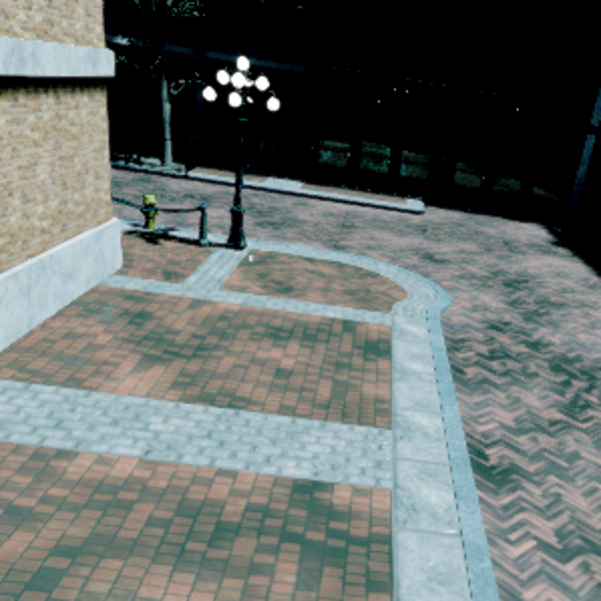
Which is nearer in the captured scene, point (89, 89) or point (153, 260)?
point (89, 89)

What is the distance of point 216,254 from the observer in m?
14.1

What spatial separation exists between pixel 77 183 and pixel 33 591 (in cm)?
733

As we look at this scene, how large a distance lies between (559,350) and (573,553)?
597 cm

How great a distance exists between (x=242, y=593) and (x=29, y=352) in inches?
203

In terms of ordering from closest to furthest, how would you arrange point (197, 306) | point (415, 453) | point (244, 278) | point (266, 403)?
1. point (415, 453)
2. point (266, 403)
3. point (197, 306)
4. point (244, 278)

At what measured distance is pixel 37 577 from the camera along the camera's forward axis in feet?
16.1

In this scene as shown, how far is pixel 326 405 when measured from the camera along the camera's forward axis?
26.4ft

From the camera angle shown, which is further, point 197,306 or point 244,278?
point 244,278

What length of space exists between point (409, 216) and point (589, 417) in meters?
14.0

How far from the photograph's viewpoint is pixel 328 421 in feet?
25.0

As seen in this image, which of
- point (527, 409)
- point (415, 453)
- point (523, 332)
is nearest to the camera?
point (415, 453)

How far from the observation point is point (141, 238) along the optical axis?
48.5 feet

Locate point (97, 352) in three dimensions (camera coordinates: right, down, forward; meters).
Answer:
(-2.61, 0.77, 8.93)

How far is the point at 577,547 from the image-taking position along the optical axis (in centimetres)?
577

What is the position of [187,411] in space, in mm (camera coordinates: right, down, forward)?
(-1261, 1324, 7563)

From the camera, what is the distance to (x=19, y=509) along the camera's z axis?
5.70m

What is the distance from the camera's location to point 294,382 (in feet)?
28.1

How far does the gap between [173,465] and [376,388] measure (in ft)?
10.4

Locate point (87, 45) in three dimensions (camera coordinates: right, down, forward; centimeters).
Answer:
(-305, -365, 1093)

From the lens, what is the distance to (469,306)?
1304cm

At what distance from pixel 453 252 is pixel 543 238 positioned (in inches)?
211

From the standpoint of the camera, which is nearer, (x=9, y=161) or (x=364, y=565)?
(x=364, y=565)
